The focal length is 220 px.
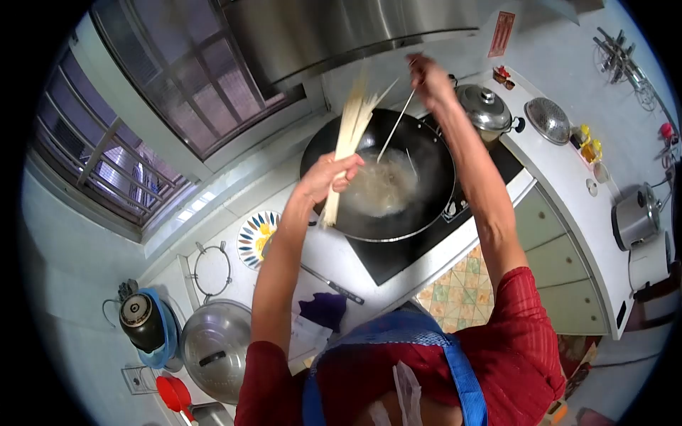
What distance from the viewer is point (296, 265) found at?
35.6cm

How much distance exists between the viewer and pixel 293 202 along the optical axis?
0.356 metres

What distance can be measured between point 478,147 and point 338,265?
518mm

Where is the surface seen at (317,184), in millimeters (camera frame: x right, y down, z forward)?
(-67, -46, 364)

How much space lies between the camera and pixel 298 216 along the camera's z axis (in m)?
0.361

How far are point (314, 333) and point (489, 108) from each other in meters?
0.885

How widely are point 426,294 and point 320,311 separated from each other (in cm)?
90.4

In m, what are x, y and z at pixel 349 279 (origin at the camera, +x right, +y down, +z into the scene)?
(-0.021, 0.206, 0.638)

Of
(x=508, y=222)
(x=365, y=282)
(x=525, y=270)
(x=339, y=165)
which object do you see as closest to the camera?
(x=525, y=270)

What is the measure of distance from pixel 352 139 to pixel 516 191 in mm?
716

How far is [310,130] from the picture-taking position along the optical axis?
68.1 centimetres

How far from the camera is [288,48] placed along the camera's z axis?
0.648m

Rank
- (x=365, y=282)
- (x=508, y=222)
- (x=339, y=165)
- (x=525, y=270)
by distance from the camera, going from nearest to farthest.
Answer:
(x=525, y=270) < (x=508, y=222) < (x=339, y=165) < (x=365, y=282)

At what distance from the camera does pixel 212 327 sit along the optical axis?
1.721 ft

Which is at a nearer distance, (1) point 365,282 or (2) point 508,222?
(2) point 508,222

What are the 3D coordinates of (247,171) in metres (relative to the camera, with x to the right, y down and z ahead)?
(-0.358, -0.131, 0.647)

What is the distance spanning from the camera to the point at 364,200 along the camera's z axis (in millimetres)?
627

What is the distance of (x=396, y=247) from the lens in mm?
816

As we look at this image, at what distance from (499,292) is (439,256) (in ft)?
1.388

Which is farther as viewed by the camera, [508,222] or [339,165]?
[339,165]

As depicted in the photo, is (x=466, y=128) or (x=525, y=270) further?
(x=466, y=128)

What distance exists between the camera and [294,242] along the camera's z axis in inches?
13.89

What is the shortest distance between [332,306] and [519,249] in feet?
1.734
